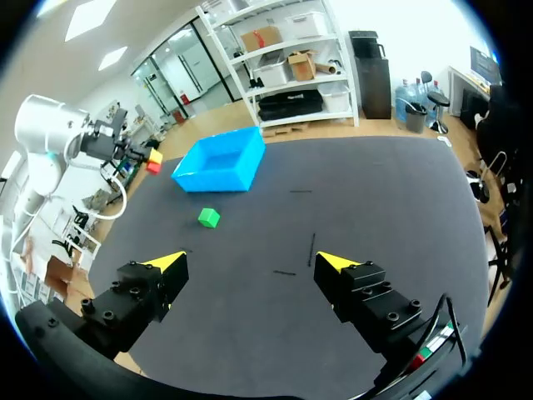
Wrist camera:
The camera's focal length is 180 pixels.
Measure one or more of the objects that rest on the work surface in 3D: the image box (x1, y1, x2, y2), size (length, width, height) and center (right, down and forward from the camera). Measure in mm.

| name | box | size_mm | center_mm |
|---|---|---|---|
| green cube | [198, 208, 220, 228] | [36, 36, 27] | [-120, 42, 365] |

